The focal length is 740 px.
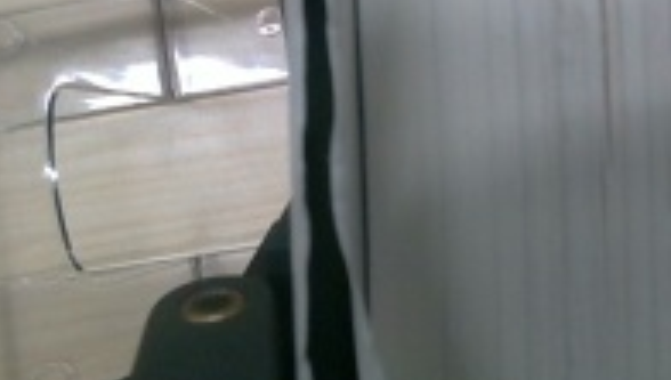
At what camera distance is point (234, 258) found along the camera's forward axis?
27.2 centimetres

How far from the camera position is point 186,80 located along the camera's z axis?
10.69 inches

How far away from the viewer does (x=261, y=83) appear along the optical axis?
26.6cm

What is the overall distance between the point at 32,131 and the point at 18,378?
0.283ft

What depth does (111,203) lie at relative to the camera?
0.279 meters

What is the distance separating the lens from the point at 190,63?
0.271 meters

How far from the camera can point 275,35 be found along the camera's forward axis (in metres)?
0.264

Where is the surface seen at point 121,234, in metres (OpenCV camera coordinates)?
(-0.072, 0.015, 0.279)

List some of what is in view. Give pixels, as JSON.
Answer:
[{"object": "thick white book", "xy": [611, 63]}]

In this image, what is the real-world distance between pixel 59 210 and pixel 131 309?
0.043 metres

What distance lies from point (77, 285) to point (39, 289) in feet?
0.044

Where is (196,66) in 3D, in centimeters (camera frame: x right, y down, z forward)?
(-4.7, -4.4, 27.0)

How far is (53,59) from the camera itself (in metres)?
0.280

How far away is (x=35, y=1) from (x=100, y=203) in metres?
0.075

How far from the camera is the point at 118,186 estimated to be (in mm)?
278
